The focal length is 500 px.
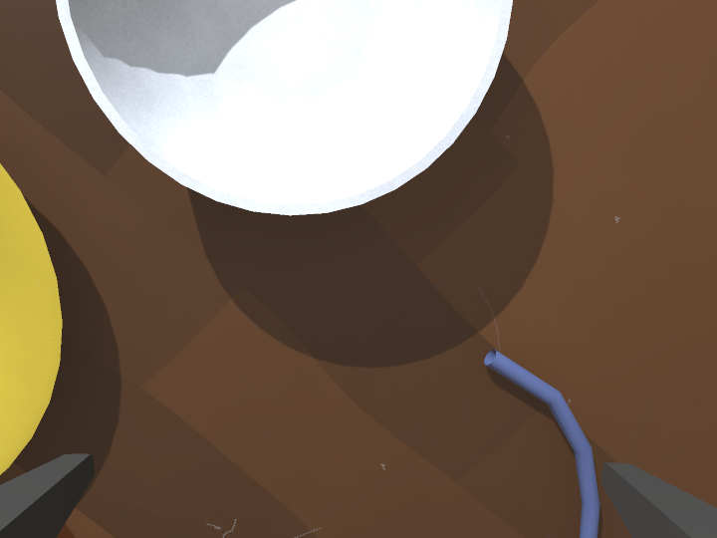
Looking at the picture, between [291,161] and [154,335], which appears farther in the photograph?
[154,335]

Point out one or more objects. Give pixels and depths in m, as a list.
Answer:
- bowl [288,90]: 0.162 m

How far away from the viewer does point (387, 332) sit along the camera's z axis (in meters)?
0.185

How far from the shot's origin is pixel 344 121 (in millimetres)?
163

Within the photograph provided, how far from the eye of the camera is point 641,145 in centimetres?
17.7

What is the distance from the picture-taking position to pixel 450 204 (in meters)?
0.177

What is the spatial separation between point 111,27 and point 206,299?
0.089m

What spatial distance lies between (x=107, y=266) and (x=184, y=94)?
0.066 m

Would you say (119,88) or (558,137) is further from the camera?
(558,137)

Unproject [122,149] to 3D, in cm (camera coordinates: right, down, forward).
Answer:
(-7.8, -4.0, 16.6)

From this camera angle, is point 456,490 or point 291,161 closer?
point 291,161

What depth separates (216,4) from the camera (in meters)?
0.156

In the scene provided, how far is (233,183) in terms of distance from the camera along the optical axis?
145mm

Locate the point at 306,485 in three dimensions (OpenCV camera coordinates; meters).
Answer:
(-0.020, 0.085, 0.195)

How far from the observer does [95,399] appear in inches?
7.19

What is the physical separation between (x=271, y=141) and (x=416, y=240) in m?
0.061

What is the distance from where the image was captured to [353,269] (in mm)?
179

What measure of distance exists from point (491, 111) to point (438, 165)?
0.084 feet
